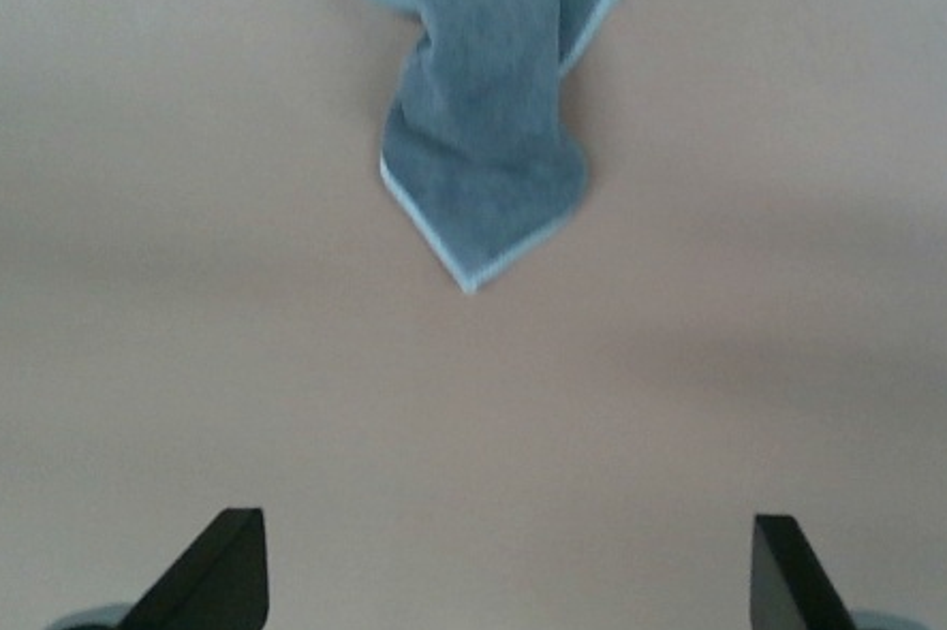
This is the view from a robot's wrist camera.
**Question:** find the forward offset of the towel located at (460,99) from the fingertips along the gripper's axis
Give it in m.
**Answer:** 0.25 m from the fingertips.

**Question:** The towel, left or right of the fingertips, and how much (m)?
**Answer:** 0.04 m left, more or less.

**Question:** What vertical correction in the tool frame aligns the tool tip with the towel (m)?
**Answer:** 0.09 m up relative to the gripper axis.

